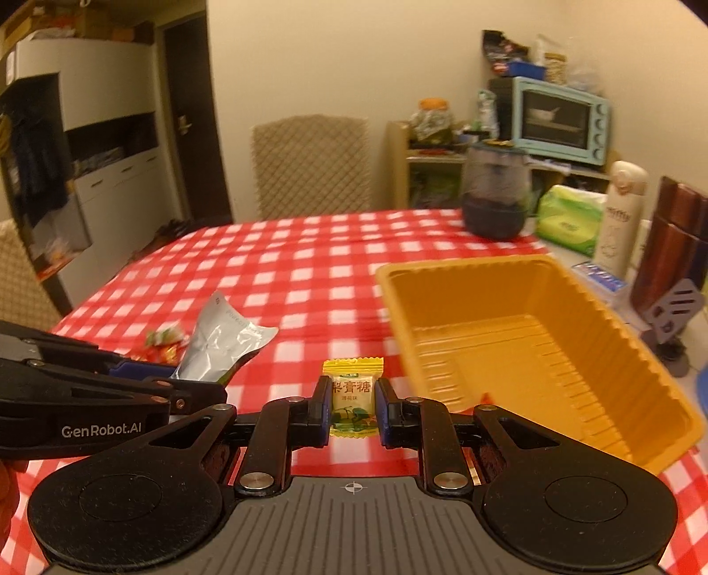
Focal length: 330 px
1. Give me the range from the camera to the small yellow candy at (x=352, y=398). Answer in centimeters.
13.4
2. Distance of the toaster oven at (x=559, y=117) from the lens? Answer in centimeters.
91.9
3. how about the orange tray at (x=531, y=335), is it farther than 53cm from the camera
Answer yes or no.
no
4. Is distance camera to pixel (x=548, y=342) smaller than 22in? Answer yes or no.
yes
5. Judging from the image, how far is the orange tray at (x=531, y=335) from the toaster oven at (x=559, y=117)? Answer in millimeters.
1123
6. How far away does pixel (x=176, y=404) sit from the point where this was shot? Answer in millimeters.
124
